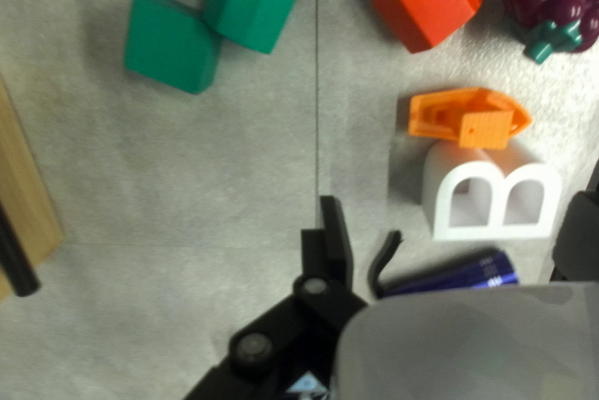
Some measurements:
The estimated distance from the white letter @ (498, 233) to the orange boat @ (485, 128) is 6.3 centimeters.
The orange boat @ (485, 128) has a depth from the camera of 20.5 centimeters.
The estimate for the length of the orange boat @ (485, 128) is 6.6 centimeters.
